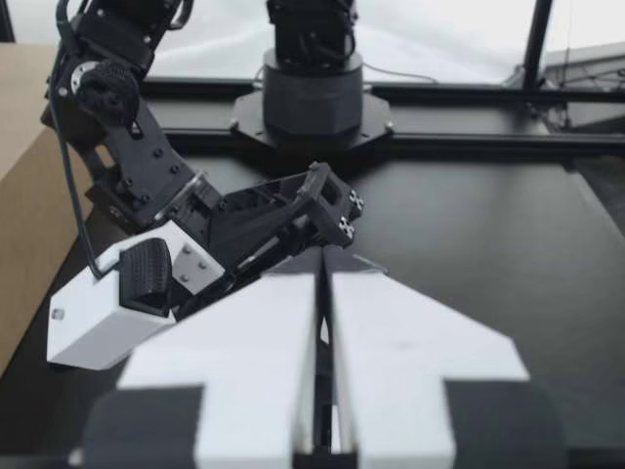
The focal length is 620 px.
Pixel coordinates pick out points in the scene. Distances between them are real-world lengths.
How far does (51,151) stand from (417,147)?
1.359ft

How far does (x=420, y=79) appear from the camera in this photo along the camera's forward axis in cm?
93.1

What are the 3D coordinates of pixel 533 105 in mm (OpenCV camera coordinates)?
(284, -178, 878)

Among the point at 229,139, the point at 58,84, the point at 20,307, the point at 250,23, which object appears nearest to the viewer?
the point at 58,84

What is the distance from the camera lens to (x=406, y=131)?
79.8cm

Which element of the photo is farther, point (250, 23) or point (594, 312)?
point (250, 23)

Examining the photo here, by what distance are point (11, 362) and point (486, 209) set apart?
1.514 ft

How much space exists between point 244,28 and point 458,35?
1.142ft

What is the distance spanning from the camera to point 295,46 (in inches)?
26.64

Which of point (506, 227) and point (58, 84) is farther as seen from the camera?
point (506, 227)

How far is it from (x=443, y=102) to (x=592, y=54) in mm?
389

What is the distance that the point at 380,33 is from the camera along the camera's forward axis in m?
1.075

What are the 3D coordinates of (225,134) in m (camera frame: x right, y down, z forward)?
(-0.129, -0.117, 0.751)

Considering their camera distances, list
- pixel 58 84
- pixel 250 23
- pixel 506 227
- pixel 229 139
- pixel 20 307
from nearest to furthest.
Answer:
pixel 58 84
pixel 20 307
pixel 506 227
pixel 229 139
pixel 250 23

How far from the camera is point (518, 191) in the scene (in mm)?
686

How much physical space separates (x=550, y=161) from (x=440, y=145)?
131 mm

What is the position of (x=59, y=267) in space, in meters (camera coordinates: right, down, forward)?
(-0.243, 0.032, 0.554)

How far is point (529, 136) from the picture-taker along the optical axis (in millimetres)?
765

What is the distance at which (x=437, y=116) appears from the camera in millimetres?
837

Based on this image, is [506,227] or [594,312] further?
[506,227]

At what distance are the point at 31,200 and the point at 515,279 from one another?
414 mm

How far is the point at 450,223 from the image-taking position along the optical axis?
2.073 feet

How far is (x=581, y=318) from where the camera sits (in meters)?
0.522
